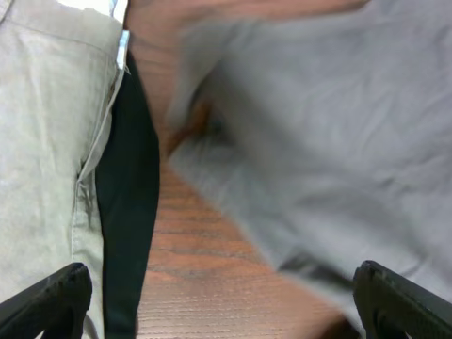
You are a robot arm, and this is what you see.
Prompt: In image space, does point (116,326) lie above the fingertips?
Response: Nope.

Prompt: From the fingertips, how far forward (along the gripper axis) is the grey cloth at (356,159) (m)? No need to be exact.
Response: Around 0.20 metres forward.

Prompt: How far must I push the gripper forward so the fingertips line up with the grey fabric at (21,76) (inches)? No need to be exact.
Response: The grey fabric at (21,76) is 7 inches ahead.

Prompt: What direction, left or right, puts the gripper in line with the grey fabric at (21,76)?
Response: Going by the photo, left.

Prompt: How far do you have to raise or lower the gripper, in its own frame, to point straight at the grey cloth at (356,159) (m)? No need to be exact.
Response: The up/down move of the end effector in its own frame that lines it up with the grey cloth at (356,159) is 0.05 metres down.

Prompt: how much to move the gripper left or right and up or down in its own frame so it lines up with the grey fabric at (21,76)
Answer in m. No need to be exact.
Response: Move the gripper 0.17 metres left and 0.03 metres up.

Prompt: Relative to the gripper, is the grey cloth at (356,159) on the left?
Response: Nope.

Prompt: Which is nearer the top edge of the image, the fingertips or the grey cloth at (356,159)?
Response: The grey cloth at (356,159) is closer to the top edge than the fingertips.

